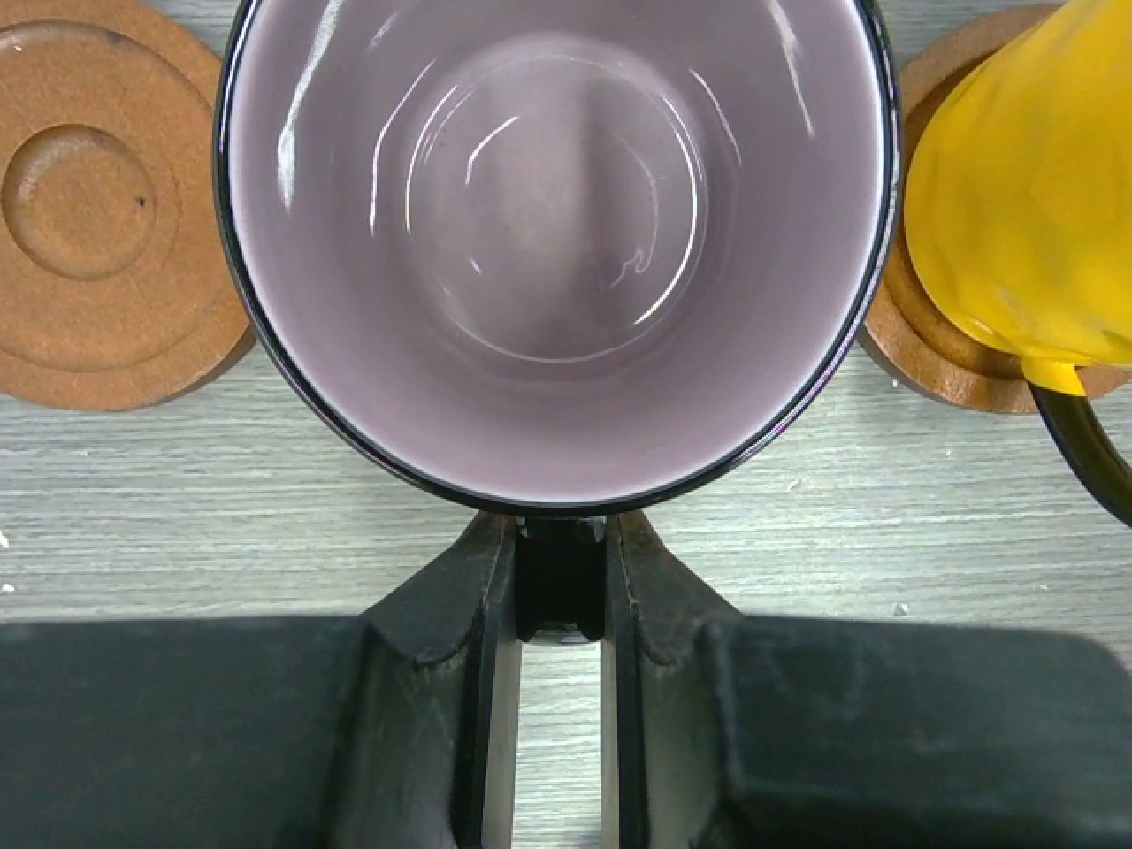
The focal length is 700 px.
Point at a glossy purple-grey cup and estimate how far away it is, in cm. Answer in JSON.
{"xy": [559, 246], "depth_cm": 12.4}
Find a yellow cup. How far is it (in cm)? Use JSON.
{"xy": [1019, 177], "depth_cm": 13.3}
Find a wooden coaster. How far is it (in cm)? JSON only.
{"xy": [119, 301], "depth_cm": 18.6}
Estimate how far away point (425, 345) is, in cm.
11.2
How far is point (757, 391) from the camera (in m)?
0.095
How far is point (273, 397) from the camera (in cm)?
19.9
